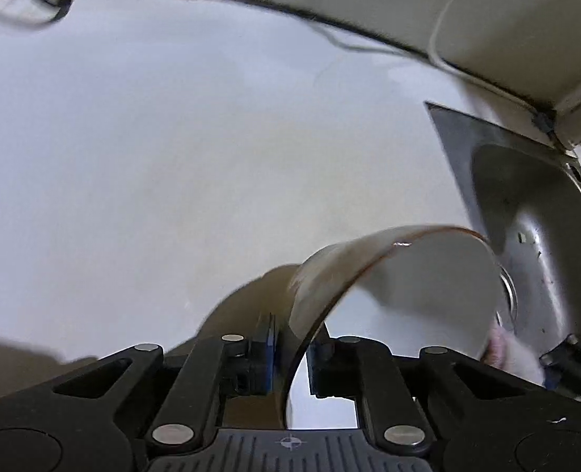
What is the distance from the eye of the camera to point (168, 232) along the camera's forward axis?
203 mm

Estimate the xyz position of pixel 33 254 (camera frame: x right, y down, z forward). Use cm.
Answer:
(-12.7, 1.0, 16.5)

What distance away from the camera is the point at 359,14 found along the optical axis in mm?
341

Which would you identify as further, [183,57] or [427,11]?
[427,11]

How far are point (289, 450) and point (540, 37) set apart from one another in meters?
0.532

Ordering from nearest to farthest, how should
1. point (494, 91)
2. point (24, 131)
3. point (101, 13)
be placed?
1. point (24, 131)
2. point (101, 13)
3. point (494, 91)

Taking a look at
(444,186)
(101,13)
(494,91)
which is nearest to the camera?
(101,13)

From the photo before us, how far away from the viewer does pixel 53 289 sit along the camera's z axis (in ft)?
0.539

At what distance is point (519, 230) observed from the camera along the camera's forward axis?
1.941ft

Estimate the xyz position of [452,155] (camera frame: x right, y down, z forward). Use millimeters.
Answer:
(157, -77, 353)

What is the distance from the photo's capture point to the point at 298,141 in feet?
0.878

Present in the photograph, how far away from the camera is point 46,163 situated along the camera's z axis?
183 millimetres

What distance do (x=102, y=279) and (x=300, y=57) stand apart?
0.238m

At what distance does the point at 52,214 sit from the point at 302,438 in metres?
0.175

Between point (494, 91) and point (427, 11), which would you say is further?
point (494, 91)

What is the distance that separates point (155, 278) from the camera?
0.626 ft

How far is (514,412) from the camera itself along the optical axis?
0.064 m

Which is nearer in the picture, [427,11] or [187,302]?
[187,302]

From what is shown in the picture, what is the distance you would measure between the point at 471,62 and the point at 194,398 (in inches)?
19.46

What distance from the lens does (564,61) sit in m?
0.421

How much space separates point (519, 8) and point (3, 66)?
0.490m

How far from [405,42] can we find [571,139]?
347mm

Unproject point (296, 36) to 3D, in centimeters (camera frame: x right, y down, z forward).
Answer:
(0.5, -17.6, 31.6)
